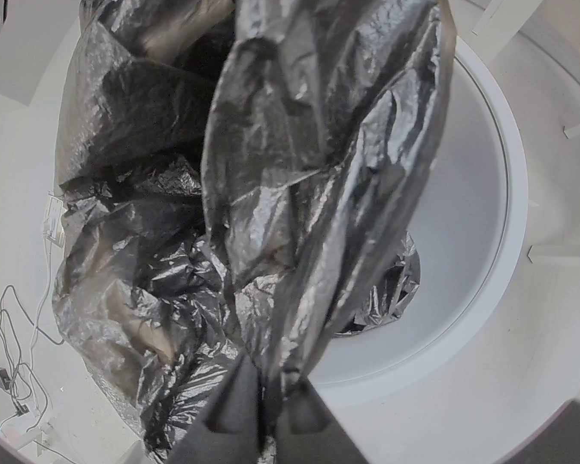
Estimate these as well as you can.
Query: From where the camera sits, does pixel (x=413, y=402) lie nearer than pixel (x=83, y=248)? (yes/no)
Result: no
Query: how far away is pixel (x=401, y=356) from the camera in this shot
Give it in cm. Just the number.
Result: 31.9
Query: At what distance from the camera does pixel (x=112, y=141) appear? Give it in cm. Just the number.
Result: 7.6
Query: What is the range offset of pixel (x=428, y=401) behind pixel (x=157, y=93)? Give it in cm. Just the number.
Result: 24.3
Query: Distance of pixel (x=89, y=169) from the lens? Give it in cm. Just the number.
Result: 8.1
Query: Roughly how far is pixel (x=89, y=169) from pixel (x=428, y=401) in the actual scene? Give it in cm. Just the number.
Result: 55.2
